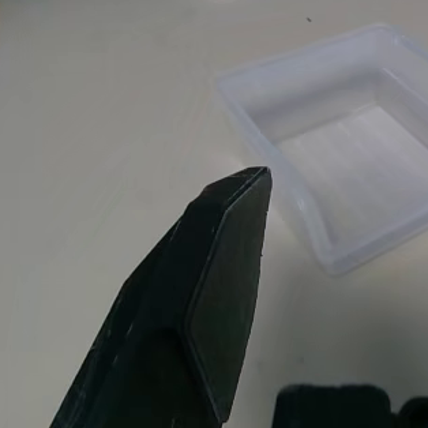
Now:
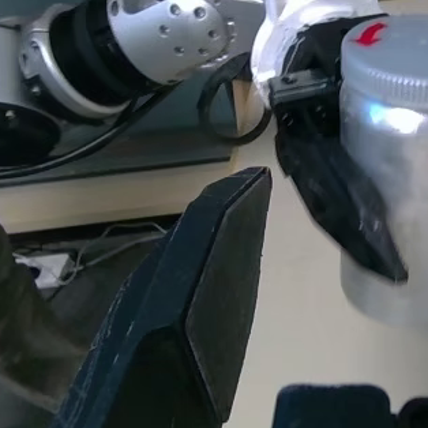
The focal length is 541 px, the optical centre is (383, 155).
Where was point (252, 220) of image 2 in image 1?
on the gripper
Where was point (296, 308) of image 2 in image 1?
[149, 69]
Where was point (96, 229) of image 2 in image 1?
out of view
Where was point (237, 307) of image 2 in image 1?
on the gripper
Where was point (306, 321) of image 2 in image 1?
[162, 75]
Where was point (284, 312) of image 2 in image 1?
[137, 72]
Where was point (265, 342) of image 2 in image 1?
[124, 93]
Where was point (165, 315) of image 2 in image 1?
on the gripper
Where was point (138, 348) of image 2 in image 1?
on the gripper
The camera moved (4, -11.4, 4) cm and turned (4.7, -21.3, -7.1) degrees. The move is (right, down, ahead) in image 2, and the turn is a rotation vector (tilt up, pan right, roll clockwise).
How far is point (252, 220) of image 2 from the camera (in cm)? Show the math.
Same point in image 1: it moves with the camera, so can't triangulate
Estimated depth ≈ 11.0 cm
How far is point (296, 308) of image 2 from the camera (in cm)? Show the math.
Same point in image 1: (149, 69)
Lens distortion: small
Without the rotation = (149, 69) rotated by (-4.7, 21.3, 7.1) degrees = (372, 105)
Parallax in y = 105 - 308 = -203 px
Pixels from centre = 105 - 155 = -50 px
Depth = (focal length · move down - pixels from centre · move ahead) / parallax = (541 · (-11.4) - (-50) · 4) / (-203) = (-6167.4 - (-200)) / (-203) = -5967.4 / (-203) = 29.4 cm
